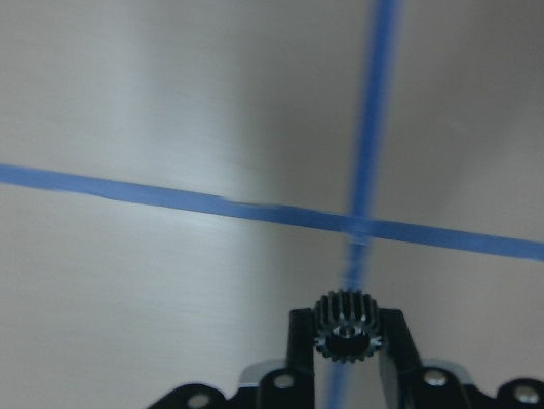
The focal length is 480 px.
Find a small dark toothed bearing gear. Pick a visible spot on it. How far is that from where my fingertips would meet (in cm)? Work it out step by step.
Where the fingertips would meet: at (345, 339), depth ≈ 16.0 cm
Small dark toothed bearing gear: at (348, 326), depth ≈ 14.1 cm
Forward = object depth − fingertip depth = 14.1 − 16.0 = -1.9 cm
Right of the fingertips ≈ -0.1 cm
Down from the fingertips ≈ -1.1 cm
Distance = √(forward² + right² + down²) = √((-1.9)² + (-0.1)² + (-1.1)²) = 2.2 cm
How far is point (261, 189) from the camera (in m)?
0.222
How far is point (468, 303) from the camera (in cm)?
24.0
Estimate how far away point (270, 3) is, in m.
0.191
